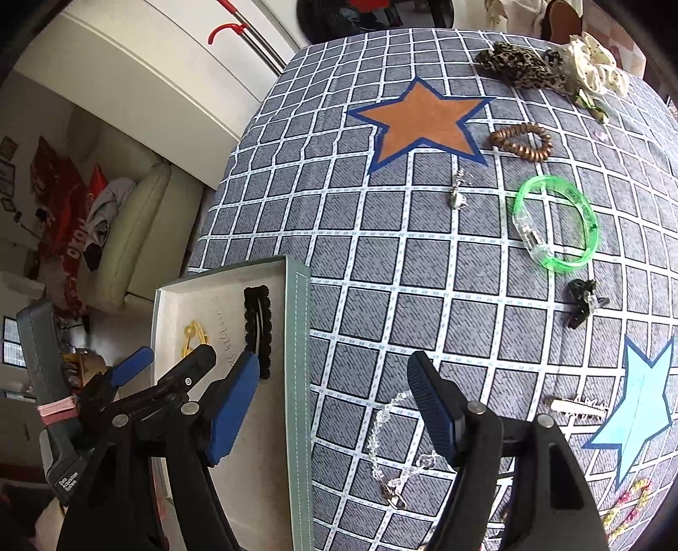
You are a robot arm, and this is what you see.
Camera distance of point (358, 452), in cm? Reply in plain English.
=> Point (358, 452) sits 17.1 cm from the camera.
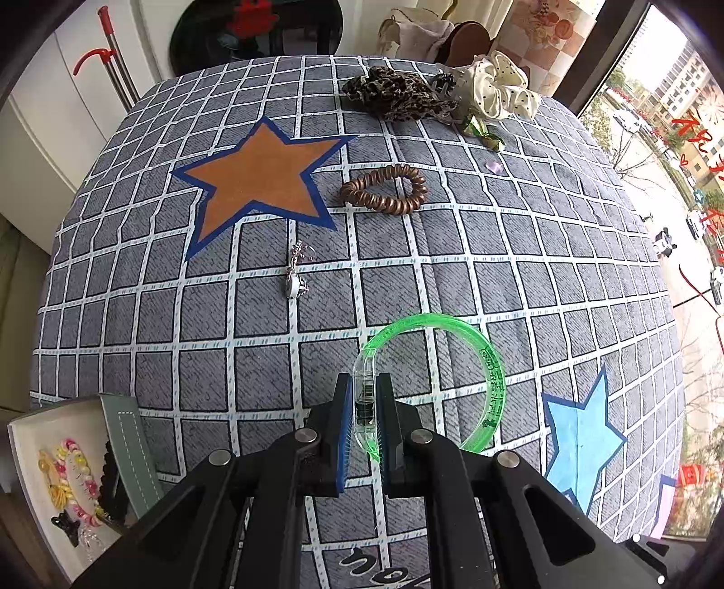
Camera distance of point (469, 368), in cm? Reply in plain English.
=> Point (469, 368) sits 16.2 cm from the camera.
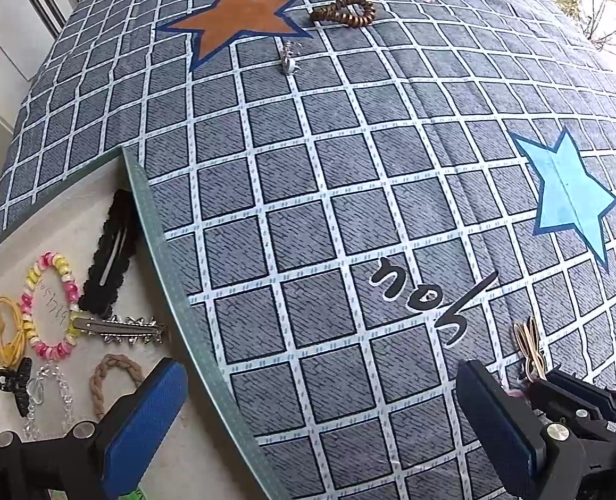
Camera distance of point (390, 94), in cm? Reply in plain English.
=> Point (390, 94) sits 22.5 cm from the camera.
